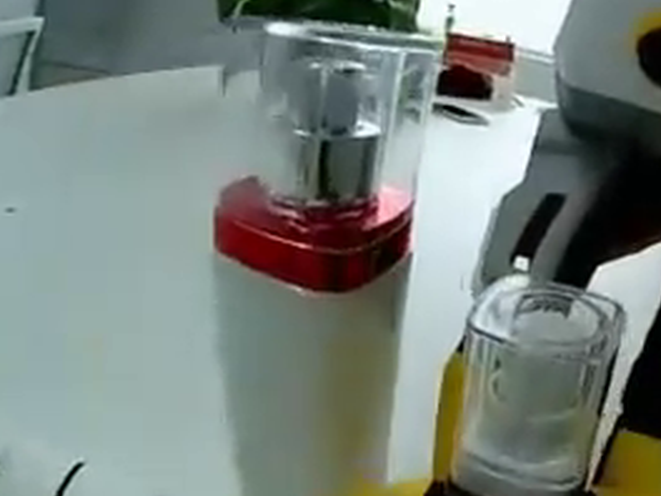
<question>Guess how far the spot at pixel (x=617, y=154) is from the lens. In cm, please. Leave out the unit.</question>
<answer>14.0</answer>
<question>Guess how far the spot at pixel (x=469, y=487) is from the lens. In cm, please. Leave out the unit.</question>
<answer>10.0</answer>
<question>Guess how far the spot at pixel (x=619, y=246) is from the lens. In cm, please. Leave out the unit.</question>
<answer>16.0</answer>
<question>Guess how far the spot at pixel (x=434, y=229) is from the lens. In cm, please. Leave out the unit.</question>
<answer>45.9</answer>
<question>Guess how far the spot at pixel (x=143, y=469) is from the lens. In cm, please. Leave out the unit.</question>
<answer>19.9</answer>
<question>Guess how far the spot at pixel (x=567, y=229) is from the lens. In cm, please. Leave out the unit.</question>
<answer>14.1</answer>
